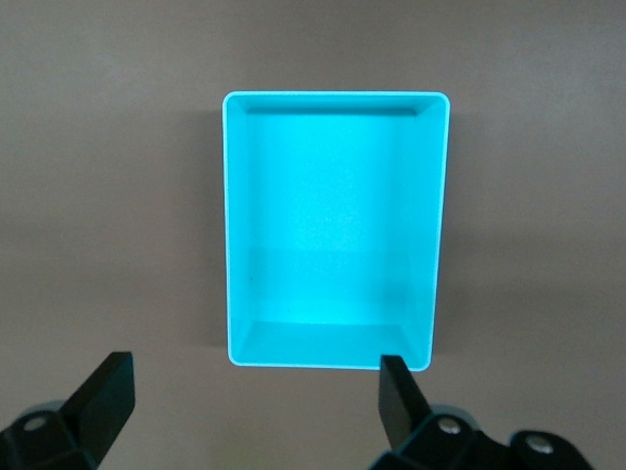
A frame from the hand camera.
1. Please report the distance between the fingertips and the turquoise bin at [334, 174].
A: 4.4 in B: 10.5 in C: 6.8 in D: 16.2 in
D
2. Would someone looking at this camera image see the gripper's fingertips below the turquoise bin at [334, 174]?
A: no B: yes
B
